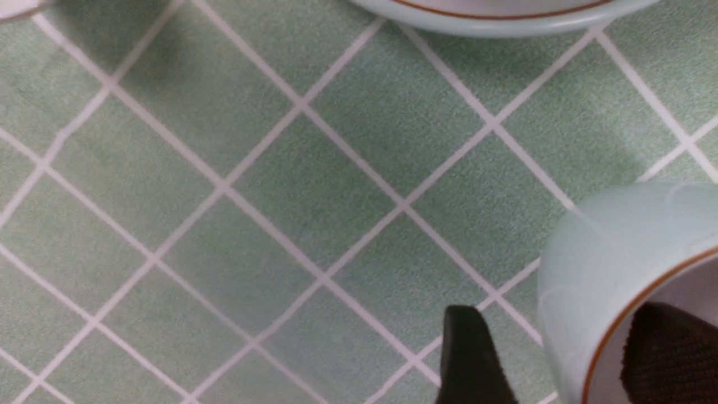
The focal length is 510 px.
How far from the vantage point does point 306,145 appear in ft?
0.549

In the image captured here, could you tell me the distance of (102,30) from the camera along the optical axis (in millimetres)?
159

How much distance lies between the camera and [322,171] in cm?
17.0

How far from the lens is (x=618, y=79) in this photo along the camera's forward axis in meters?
0.156

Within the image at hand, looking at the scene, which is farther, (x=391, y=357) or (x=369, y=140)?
(x=391, y=357)

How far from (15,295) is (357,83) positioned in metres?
0.151

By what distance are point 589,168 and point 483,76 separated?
0.151ft

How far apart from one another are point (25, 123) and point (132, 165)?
3.7cm

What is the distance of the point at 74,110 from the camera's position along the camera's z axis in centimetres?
16.8

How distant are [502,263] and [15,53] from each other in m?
0.174

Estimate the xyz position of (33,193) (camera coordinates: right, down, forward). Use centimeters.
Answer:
(-11.7, -0.6, 17.8)

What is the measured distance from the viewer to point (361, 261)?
0.590ft

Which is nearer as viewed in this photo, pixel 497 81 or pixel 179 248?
pixel 497 81

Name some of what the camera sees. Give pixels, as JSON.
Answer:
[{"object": "cup", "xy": [606, 258]}]

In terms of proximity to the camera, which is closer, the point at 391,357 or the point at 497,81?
the point at 497,81

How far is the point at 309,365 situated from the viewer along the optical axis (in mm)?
195

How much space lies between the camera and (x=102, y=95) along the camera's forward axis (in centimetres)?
16.5

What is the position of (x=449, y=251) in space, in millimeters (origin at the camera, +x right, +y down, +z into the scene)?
(28, 14, 177)
